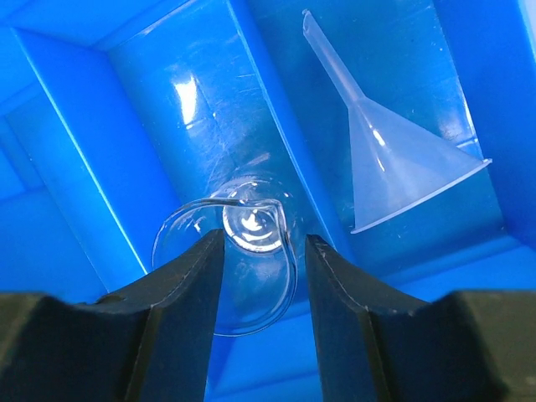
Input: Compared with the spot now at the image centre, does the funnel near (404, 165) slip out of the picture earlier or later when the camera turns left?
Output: earlier
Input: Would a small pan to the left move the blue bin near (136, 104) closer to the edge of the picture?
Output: no
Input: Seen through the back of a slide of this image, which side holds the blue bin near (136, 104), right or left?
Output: right
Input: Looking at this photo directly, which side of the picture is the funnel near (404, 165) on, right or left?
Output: right
